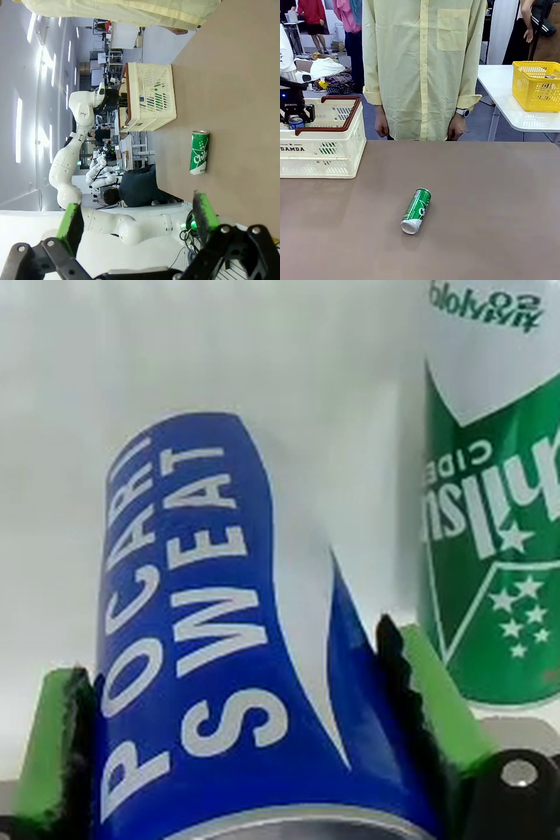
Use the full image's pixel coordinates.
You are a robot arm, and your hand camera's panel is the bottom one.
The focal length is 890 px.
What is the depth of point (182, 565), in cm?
14.4
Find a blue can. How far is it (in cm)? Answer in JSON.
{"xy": [222, 674], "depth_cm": 11.7}
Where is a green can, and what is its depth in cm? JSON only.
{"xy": [521, 485], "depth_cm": 20.5}
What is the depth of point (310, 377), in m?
0.246
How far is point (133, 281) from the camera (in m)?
0.234
